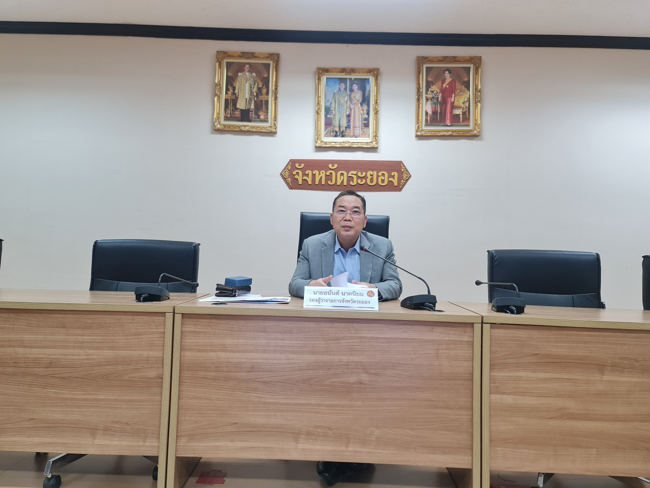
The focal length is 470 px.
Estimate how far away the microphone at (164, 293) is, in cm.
216.3
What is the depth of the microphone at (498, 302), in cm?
213.2
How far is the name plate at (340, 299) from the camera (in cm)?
191.7
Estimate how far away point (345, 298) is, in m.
1.88
